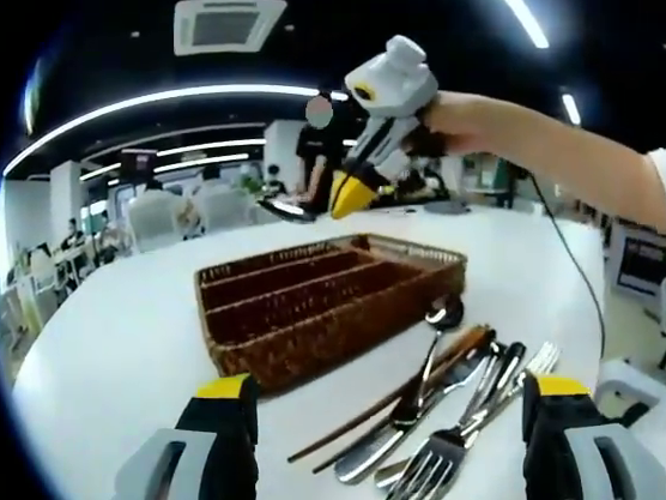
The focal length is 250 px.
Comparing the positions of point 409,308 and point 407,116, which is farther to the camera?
point 409,308

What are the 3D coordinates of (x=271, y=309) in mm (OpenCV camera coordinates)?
(-68, 63, 265)

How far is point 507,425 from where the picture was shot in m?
0.113

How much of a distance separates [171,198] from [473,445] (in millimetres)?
2172

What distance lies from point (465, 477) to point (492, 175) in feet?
6.045

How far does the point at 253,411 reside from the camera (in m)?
0.085

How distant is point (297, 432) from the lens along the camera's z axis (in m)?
0.141

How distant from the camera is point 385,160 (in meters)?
0.234

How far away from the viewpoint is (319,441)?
0.431 ft

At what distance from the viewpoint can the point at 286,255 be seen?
1.432 feet

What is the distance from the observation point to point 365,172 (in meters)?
0.243

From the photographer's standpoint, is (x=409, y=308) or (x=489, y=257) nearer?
(x=409, y=308)

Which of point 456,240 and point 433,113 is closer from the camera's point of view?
point 433,113

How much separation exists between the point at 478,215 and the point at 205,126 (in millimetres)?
4168

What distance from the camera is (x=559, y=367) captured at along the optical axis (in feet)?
0.474

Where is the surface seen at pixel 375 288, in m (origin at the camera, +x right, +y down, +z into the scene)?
(0.058, 0.052, 0.341)

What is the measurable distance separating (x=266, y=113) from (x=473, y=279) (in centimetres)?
424.6

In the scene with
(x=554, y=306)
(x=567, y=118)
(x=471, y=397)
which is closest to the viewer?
(x=471, y=397)

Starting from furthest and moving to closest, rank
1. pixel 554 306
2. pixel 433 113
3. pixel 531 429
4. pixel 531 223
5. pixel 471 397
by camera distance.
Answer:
pixel 531 223
pixel 554 306
pixel 433 113
pixel 471 397
pixel 531 429

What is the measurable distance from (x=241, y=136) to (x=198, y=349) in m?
4.586

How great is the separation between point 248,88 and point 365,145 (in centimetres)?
330.5

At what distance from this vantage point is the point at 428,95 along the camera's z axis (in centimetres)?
20.7

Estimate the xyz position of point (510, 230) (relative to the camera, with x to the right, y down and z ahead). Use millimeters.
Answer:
(643, -84, 764)
